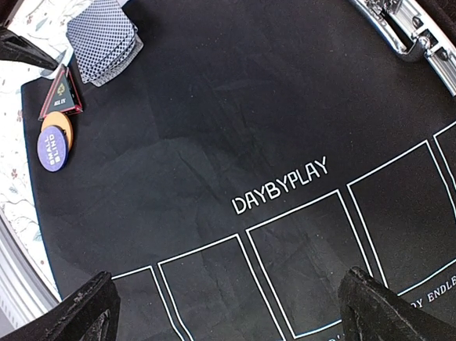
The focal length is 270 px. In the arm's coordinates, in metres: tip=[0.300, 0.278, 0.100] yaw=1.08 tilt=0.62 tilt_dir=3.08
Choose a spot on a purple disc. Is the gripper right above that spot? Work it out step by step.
Purple disc: at (52, 141)
Where the gripper would land: (264, 240)
Gap right in the image: about -0.205 m
Gap up in the image: about 0.082 m
Image right, in the arm's axes = (cos(yaw), sin(yaw)) = (cos(1.08), sin(1.08)) = (0.471, 0.882)
Image up, in the arm's axes = (-sin(yaw), cos(yaw)) = (-0.882, 0.471)
Move = gap right * image right + gap up * image up = -0.205 * (0.471, 0.882) + 0.082 * (-0.882, 0.471) = (-0.169, -0.142) m
Target = tip + move = (0.300, 0.278) + (-0.169, -0.142) = (0.131, 0.136) m
Length of the move = sqrt((-0.169)^2 + (-0.142)^2) = 0.221 m
Lined up (within 0.02 m)? 0.221 >= 0.02, so no
